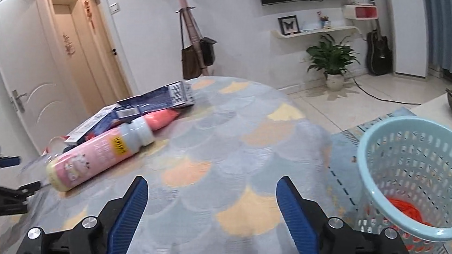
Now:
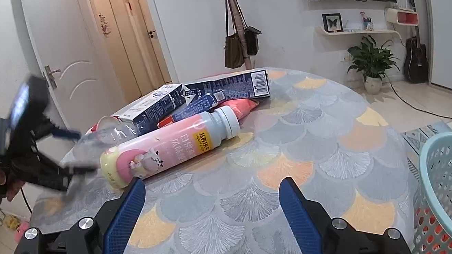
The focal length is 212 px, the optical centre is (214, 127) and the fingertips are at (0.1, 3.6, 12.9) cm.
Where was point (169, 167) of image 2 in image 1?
[98, 172]
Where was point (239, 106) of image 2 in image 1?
[157, 116]
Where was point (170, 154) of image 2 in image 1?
[95, 158]
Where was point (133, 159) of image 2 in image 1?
[67, 162]
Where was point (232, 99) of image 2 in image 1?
[154, 110]
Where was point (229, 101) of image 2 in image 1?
[150, 112]
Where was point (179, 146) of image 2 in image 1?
[100, 151]
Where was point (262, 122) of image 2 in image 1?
[179, 128]
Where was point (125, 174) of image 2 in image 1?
[63, 175]
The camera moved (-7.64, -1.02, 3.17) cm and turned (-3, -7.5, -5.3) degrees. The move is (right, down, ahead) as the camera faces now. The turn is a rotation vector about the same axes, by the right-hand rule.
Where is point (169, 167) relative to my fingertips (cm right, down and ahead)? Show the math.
Match in image 1: (98, 172)
Lens distortion: too large to triangulate
Estimated depth ~ 24.1 cm
Right of the camera ~ -5.3 cm
Down from the camera ~ 4.6 cm
From the fingertips = (right, down, depth) - fingertips = (-5.3, 4.6, 24.1) - (0.1, 3.6, 12.9) = (-5.4, 1.0, 11.2) cm
Between the fingers? no
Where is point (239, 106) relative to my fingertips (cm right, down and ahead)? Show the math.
Match in image 1: (157, 116)
Lens distortion: small
Corrected for the turn = (157, 116) rotated by (3, 7.5, 5.3) degrees = (187, 101)
Shift in x = 187 - 239 = -52 px
Pixels from centre = 187 - 214 = -27 px
Depth = (focal length * move right - pixels from centre * move ahead) / shift = (212 * (-7.64) - (-27) * 3.17) / (-52) = (-1619.68 - (-85.59)) / (-52) = -1534.09 / (-52) = 29.5 cm
Right of the camera = (x - centre x) * depth / focal length = (239 - 214) * 29.5 / 212 = 3.5 cm
Down from the camera = (y - centre y) * depth / focal length = (106 - 127) * 29.5 / 212 = -2.9 cm
From the fingertips = (right, down, depth) - fingertips = (3.5, -2.9, 29.5) - (0.1, 3.6, 12.9) = (3.4, -6.5, 16.6) cm
Between the fingers? no
